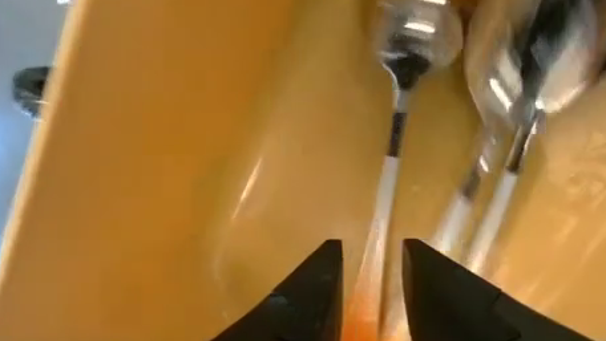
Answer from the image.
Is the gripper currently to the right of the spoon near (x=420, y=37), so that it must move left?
No

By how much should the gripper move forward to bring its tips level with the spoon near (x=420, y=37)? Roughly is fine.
0.03 metres

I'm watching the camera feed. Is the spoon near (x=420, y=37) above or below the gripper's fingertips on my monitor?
Above

